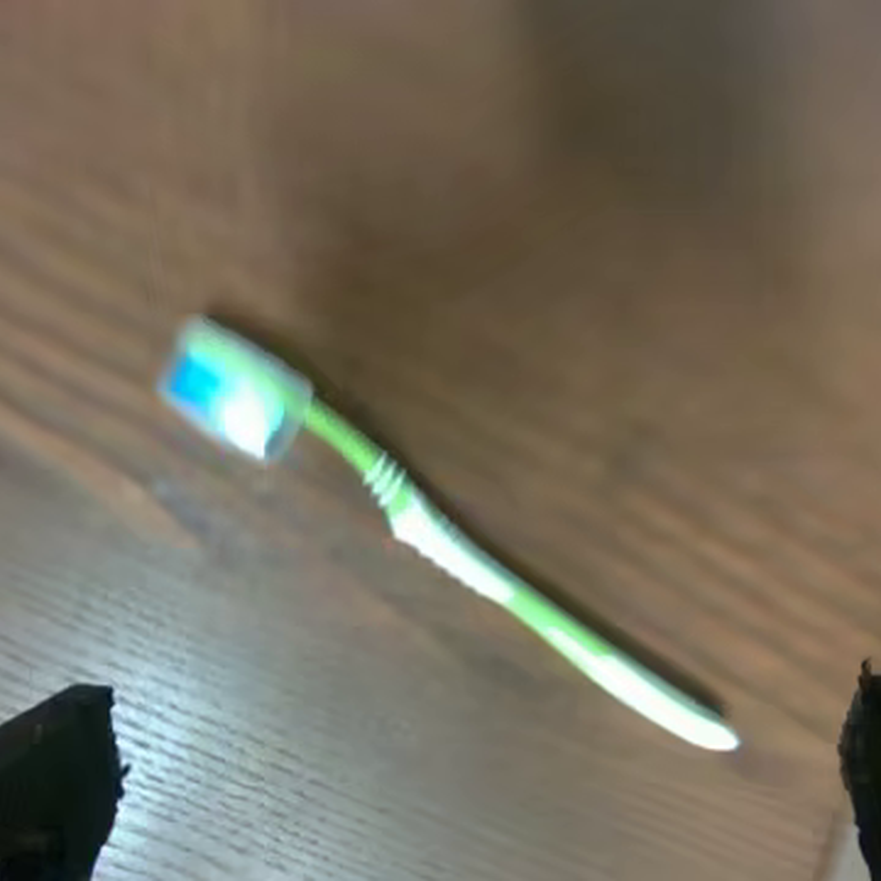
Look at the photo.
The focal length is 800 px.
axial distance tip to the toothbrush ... 4.5 inches
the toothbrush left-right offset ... Left: 2.2 inches
